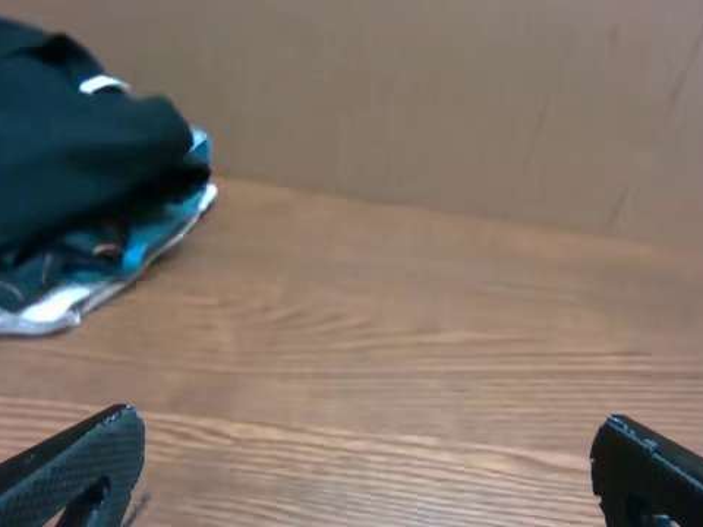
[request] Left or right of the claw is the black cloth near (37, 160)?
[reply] left
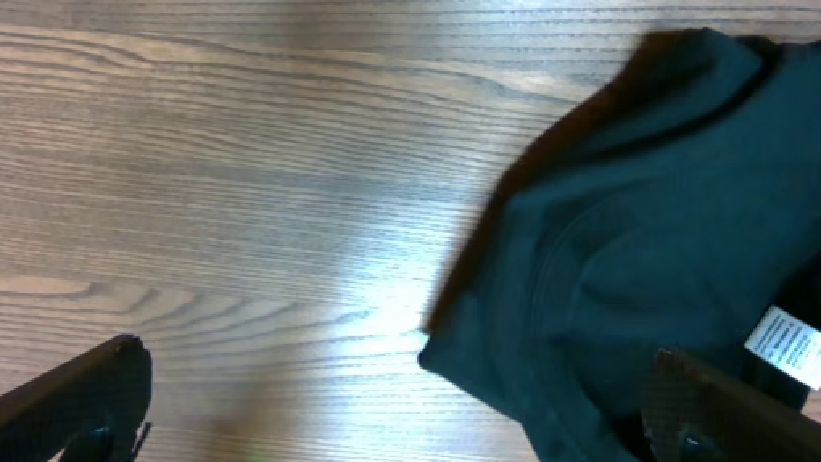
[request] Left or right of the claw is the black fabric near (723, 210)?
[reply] right
